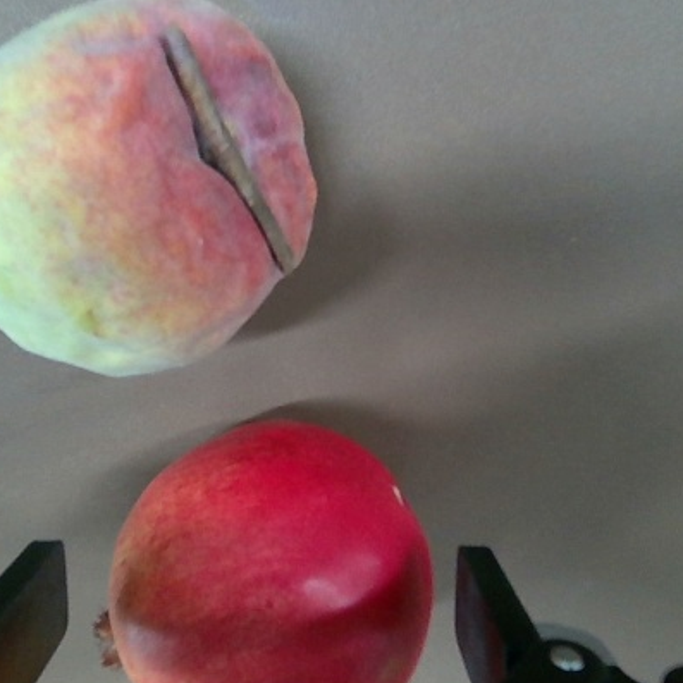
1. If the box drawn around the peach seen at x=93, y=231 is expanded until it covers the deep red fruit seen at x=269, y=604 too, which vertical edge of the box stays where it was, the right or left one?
left
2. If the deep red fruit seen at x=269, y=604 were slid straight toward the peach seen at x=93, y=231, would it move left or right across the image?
left
